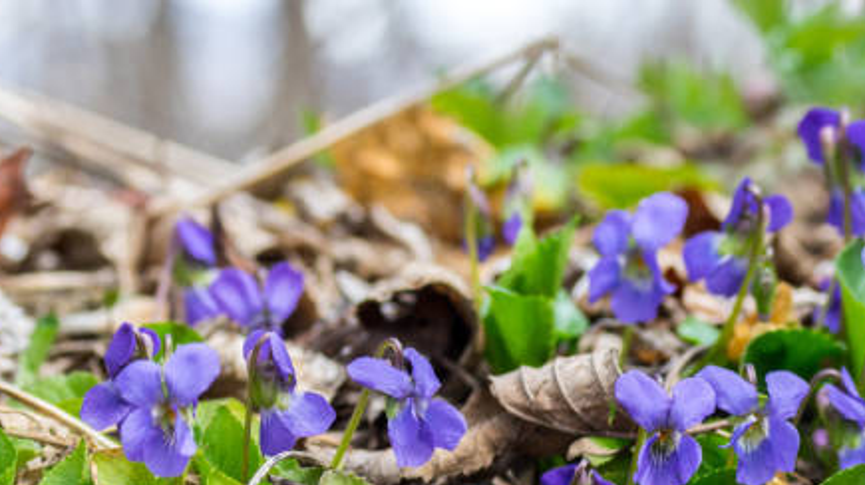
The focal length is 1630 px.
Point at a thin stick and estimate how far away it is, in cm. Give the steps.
Location: (345, 130)
Opposite edges: (154, 213), (555, 38)
Size in pixels = √((555 − 154)² + (213 − 38)²) = 438 px
Real size ≈ 9.0 cm
Distance = focal length × real size ÷ size in pixels = 1630 × 9.0 ÷ 438 = 33.5 cm
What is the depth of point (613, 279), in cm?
24.4
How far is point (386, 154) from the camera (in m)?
0.41
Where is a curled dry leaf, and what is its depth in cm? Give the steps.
Location: (565, 394)
Opposite edges: (490, 388), (623, 410)
Size in pixels = √((623 − 490)² + (410 − 388)²) = 135 px
Real size ≈ 2.0 cm
Distance = focal length × real size ÷ size in pixels = 1630 × 2.0 ÷ 135 = 24.1 cm
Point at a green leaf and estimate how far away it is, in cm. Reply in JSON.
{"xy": [864, 323], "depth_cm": 24.6}
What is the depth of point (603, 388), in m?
0.23
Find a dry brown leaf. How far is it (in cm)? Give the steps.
Location: (412, 167)
Opposite edges: (333, 152), (466, 179)
Size in pixels = √((466 − 333)² + (179 − 152)²) = 136 px
Real size ≈ 3.4 cm
Distance = focal length × real size ÷ size in pixels = 1630 × 3.4 ÷ 136 = 40.8 cm
